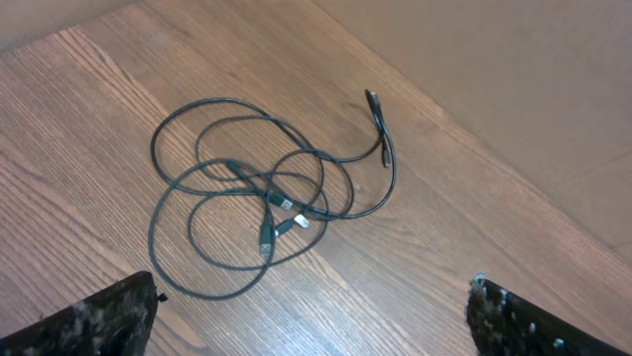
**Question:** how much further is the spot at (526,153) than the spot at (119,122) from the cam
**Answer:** 13.3 cm

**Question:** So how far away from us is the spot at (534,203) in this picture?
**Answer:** 56.6 cm

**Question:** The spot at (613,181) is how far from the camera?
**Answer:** 49.6 cm

